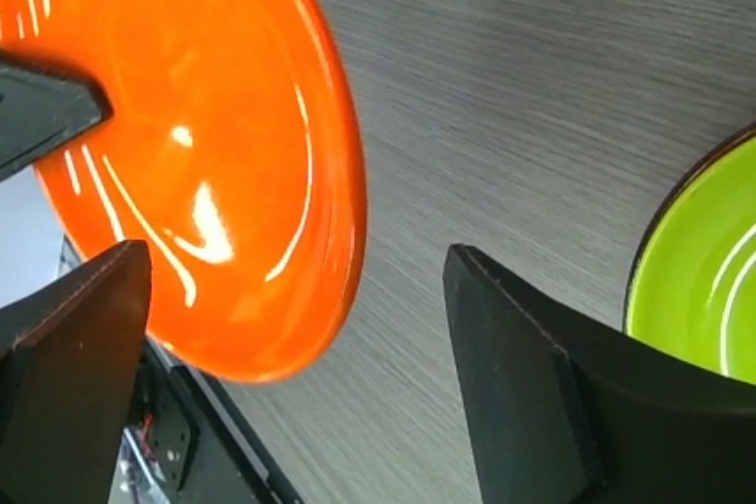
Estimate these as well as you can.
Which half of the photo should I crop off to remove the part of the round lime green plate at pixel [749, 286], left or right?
right
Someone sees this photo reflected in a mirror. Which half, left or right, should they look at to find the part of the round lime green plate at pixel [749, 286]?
left
